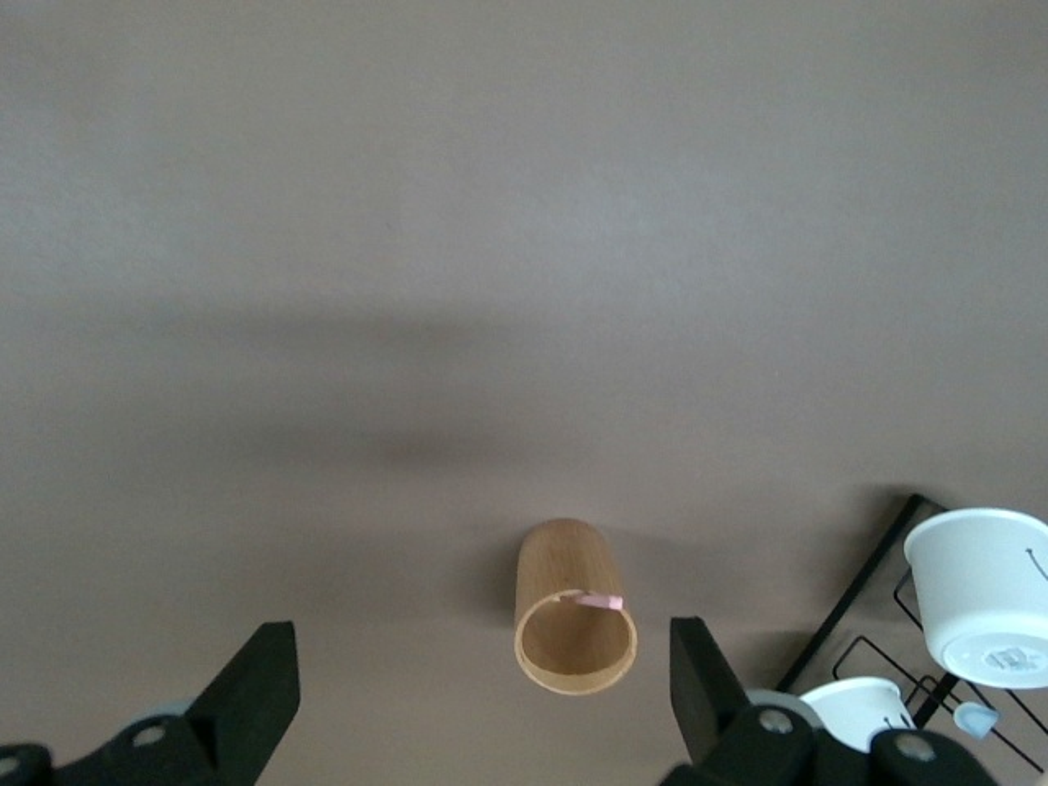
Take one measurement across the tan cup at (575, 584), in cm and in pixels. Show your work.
Physical size ~ 13.5 cm
Opposite edges: (575, 521), (575, 693)
Size in the image = 693 - 521 = 172 px
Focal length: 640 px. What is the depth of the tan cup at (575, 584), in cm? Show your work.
Distance from the camera = focal length * physical size / size in the image = 640 * 13.5 / 172 = 50.2 cm
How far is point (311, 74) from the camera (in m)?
0.471
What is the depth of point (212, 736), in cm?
11.2
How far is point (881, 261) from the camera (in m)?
0.498
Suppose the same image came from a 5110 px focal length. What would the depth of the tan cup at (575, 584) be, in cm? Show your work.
Distance from the camera = focal length * physical size / size in the image = 5110 * 13.5 / 172 = 401.1 cm
